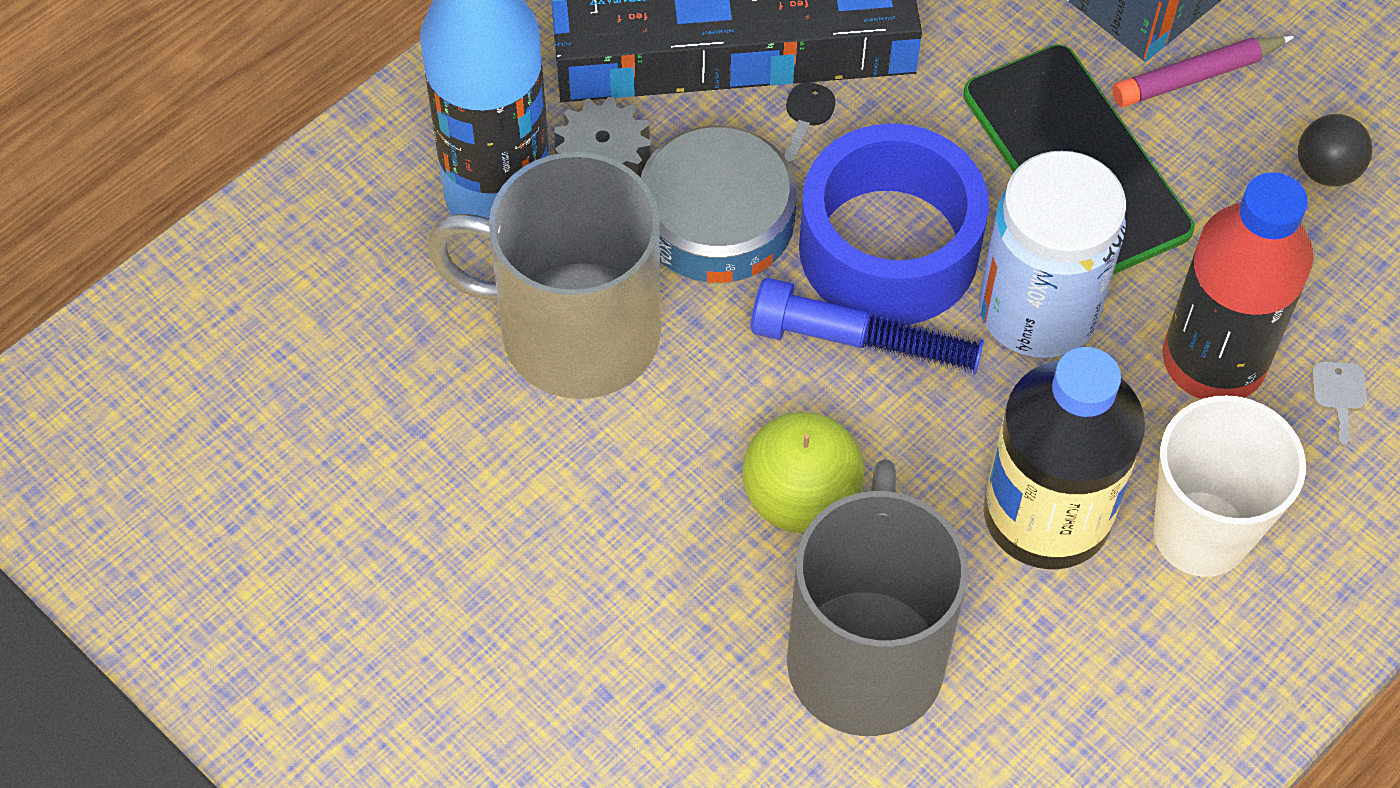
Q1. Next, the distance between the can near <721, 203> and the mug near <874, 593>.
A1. 0.23 m

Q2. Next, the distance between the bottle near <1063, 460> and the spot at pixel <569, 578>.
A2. 0.26 m

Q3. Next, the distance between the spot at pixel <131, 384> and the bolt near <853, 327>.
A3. 0.38 m

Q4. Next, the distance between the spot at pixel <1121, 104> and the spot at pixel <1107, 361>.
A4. 0.28 m

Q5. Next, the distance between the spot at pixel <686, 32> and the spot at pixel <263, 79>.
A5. 1.18 m

